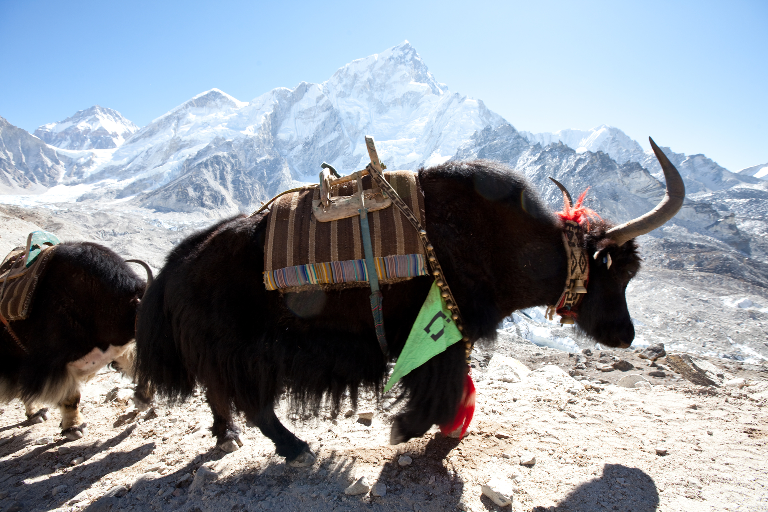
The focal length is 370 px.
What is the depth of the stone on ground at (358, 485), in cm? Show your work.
Opposite edges: (346, 495), (368, 480)
True span ~ 12.4 cm
Span in the image = sqrt((368 - 346)**2 + (495 - 480)**2) = 27 px
Distance from the camera = focal length * true span / span in the image = 370 * 12.4 / 27 = 169.9 cm
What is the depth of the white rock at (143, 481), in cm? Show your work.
Opposite edges: (130, 489), (156, 472)
True span ~ 16.7 cm
Span in the image = sqrt((156 - 130)**2 + (489 - 472)**2) = 31 px
Distance from the camera = focal length * true span / span in the image = 370 * 16.7 / 31 = 199.3 cm
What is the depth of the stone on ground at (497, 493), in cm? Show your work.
Opposite edges: (482, 492), (513, 492)
True span ~ 13.9 cm
Span in the image = 513 - 482 = 31 px
Distance from the camera = focal length * true span / span in the image = 370 * 13.9 / 31 = 165.9 cm
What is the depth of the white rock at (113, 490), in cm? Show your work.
Opposite edges: (104, 492), (127, 492)
True span ~ 11.5 cm
Span in the image = 127 - 104 = 23 px
Distance from the camera = focal length * true span / span in the image = 370 * 11.5 / 23 = 185.0 cm
